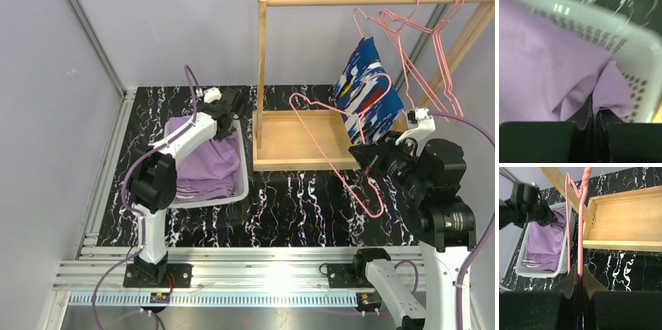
Give me the fingertip distance to the basket at (638, 61). In cm, please. Answer: 6.9 centimeters.
